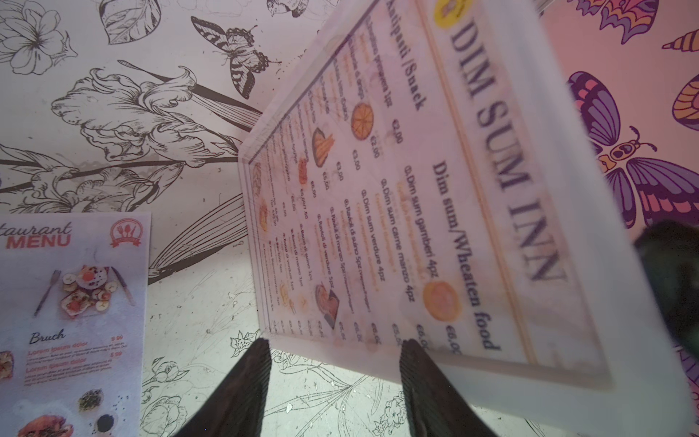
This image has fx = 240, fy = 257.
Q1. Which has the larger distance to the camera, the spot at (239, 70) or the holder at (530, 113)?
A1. The spot at (239, 70) sits farther back.

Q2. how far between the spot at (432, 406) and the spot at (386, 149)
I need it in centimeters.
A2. approx 8.7 cm

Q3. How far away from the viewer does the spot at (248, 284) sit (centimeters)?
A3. Around 21.8 cm.

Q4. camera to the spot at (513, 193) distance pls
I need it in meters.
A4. It's roughly 0.071 m from the lens.

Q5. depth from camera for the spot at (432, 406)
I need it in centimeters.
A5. 6.7 cm or so.

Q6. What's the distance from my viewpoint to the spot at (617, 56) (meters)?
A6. I'd say 0.436 m.

